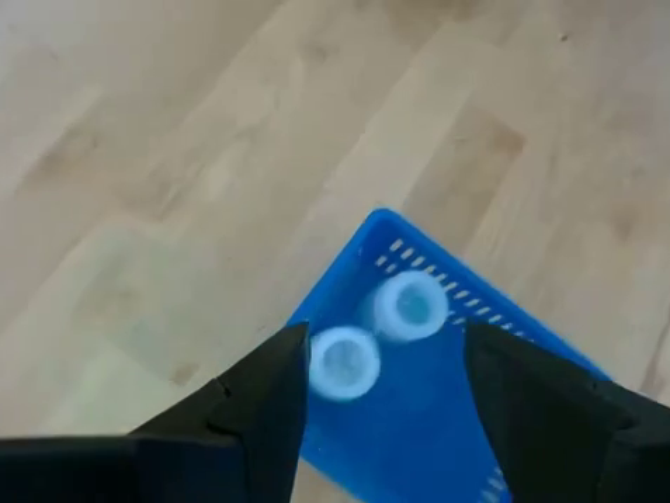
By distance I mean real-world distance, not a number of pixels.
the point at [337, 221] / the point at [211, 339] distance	10 cm
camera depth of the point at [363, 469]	24 cm
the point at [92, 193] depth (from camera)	26 cm
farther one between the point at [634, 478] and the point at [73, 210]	The point at [73, 210]
